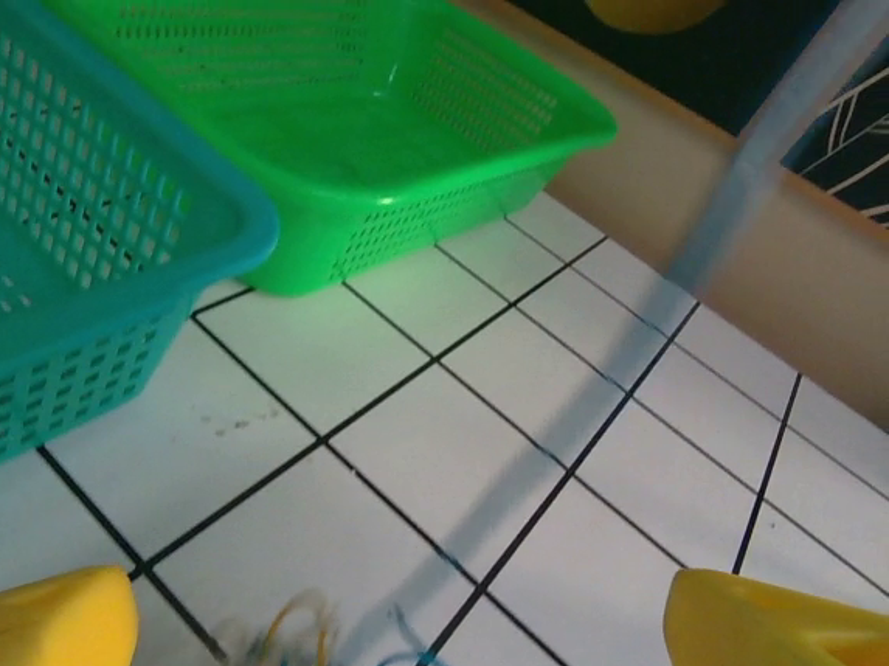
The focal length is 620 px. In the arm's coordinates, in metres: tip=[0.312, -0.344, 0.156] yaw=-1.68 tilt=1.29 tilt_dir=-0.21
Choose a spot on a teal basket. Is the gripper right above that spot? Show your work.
Teal basket: at (67, 218)
Where the gripper would land: below the image
Error right in the image ≈ -0.124 m
Error up in the image ≈ 0.209 m
Image right, in the arm's axes = (cos(yaw), sin(yaw)) = (cos(-1.68), sin(-1.68)) = (-0.109, -0.994)
Image up, in the arm's axes = (-sin(yaw), cos(yaw)) = (0.994, -0.109)
Move = error right · image right + error up · image up = -0.124 · (-0.109, -0.994) + 0.209 · (0.994, -0.109) = (0.221, 0.100) m
Target = tip + move = (0.312, -0.344) + (0.221, 0.100) = (0.533, -0.244) m
Length of the move = √(0.221² + 0.100²) = 0.243 m
Lined up (within 0.02 m)? 0.243 ≥ 0.02, so no
